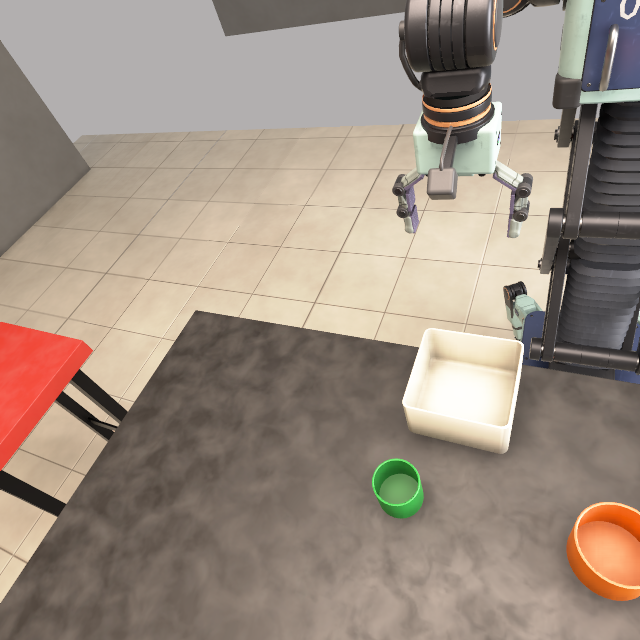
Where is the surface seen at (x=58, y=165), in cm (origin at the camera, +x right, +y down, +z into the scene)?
(-185.1, -109.4, 335.7)

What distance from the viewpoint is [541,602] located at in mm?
499

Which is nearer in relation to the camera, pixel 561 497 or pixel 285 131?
pixel 561 497

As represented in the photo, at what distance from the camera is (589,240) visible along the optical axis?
928 millimetres

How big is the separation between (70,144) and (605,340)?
3.62m

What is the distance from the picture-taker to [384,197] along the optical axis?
247.3cm

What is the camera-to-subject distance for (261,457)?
0.69m

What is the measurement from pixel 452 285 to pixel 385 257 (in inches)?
14.01

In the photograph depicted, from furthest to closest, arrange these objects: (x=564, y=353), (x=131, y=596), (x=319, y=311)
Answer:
(x=319, y=311) > (x=564, y=353) > (x=131, y=596)

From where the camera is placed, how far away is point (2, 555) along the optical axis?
5.611 ft

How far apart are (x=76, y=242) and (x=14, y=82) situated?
1.11 meters

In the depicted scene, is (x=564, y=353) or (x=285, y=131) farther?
(x=285, y=131)

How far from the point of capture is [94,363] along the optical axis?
7.307 ft

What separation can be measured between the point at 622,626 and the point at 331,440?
37.5 centimetres

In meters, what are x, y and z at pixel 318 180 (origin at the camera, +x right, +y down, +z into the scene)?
(-0.009, -0.802, 2.727)

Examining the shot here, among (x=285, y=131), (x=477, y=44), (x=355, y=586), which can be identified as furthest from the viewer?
(x=285, y=131)

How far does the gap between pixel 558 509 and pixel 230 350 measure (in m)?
0.55

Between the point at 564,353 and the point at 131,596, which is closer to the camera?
the point at 131,596

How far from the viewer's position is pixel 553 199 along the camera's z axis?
2.15m

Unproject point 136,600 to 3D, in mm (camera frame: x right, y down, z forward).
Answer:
(-234, 358, 604)

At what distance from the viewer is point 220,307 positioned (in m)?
2.25

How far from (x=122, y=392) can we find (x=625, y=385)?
6.337ft

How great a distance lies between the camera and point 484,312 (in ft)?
6.08
